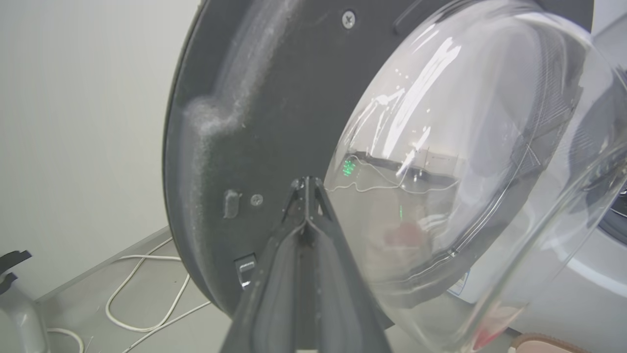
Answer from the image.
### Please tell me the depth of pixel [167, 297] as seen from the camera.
682mm.

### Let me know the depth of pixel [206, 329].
594mm.

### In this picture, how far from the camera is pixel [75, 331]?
607mm.

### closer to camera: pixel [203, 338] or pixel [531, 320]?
Pixel [531, 320].

